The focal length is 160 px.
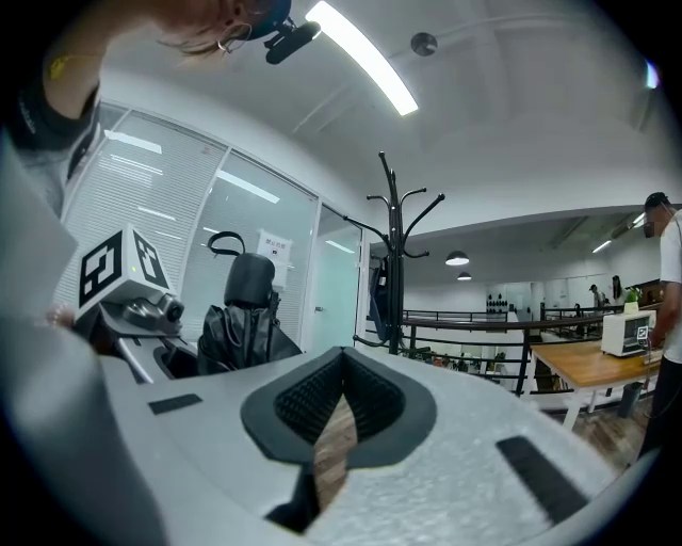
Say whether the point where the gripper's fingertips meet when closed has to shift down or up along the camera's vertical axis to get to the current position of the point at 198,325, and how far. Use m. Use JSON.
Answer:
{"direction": "down", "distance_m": 0.372}

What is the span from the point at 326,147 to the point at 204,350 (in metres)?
2.65

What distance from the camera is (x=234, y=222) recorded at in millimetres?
1173

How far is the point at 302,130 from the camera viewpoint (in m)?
1.59

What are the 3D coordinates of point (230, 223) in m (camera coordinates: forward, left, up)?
(1.147, 0.937, 0.379)

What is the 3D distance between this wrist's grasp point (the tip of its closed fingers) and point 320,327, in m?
2.05

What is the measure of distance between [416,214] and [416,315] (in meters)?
4.98

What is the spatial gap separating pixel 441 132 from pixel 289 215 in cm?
235.9

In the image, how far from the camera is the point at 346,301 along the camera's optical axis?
2313 mm

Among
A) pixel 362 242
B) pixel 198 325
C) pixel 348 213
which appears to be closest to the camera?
pixel 198 325

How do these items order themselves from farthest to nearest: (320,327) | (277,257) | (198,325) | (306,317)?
1. (320,327)
2. (306,317)
3. (277,257)
4. (198,325)

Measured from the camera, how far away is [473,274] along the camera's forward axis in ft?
15.46

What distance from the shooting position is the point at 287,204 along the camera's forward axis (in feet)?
5.10

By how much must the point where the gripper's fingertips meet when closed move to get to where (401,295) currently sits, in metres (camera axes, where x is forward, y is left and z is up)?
(0.424, -0.205, -0.040)

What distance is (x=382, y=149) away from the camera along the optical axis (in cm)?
211.6

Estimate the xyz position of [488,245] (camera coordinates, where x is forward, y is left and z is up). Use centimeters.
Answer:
(319.8, -363.0, 58.1)

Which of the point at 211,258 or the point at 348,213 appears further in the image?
the point at 348,213

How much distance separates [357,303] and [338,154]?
2323 millimetres

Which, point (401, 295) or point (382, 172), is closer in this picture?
point (401, 295)

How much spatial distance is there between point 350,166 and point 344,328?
254.6cm

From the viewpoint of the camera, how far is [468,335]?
4368 mm

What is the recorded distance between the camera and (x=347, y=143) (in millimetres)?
2094

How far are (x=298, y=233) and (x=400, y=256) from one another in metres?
1.33

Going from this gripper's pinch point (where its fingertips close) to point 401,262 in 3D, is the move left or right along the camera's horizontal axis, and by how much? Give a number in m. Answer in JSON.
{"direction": "right", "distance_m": 0.212}

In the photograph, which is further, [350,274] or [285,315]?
[350,274]

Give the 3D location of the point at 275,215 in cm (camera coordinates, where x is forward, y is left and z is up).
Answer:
(145.1, 66.2, 51.6)

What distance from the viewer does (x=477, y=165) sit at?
1.60m
